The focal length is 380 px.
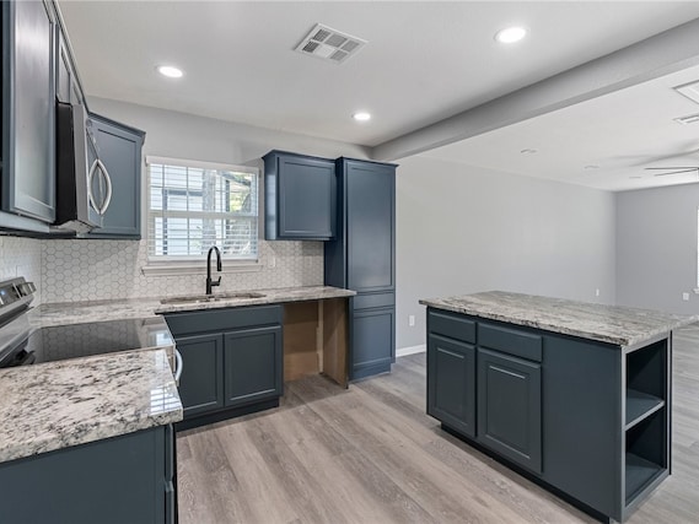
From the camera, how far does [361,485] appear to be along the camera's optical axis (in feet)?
7.04

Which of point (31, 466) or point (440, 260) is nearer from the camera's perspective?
point (31, 466)

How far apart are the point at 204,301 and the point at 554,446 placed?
101 inches

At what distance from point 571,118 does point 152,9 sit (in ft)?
11.0

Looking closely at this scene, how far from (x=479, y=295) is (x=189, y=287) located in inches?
98.7

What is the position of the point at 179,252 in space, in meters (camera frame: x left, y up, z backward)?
(1.50, 0.09, -3.39)

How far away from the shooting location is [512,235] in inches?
229

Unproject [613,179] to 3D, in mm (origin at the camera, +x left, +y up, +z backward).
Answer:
(-4545, 1414, -6277)

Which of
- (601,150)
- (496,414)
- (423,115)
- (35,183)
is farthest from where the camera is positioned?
(601,150)

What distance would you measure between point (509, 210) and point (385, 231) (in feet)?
9.12

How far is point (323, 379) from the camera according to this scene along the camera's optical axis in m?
3.89

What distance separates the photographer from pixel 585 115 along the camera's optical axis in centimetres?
328

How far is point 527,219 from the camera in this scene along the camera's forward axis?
6.03 m

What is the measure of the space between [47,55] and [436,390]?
8.83 ft

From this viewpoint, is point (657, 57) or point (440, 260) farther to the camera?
point (440, 260)

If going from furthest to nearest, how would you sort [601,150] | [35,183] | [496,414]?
[601,150] > [496,414] > [35,183]

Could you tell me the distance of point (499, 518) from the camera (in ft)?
6.08

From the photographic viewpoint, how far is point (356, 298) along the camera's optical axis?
3.82 metres

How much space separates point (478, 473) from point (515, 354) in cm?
77

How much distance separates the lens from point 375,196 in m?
3.94

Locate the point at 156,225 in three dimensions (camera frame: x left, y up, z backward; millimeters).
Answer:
(1656, 317, -3300)

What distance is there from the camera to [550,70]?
2.43m

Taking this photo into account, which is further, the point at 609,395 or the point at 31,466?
the point at 609,395
